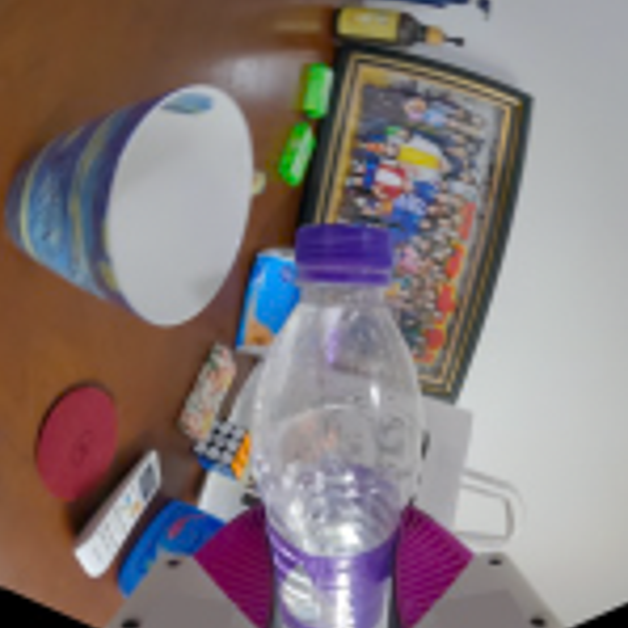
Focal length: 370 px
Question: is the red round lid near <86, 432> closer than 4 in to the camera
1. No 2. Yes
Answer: 1. No

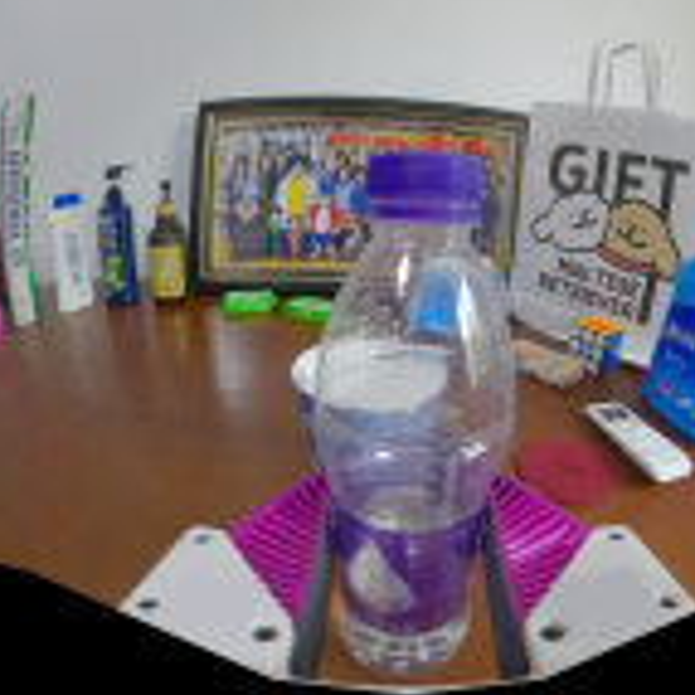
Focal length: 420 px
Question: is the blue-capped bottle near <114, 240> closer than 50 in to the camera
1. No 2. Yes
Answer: 2. Yes

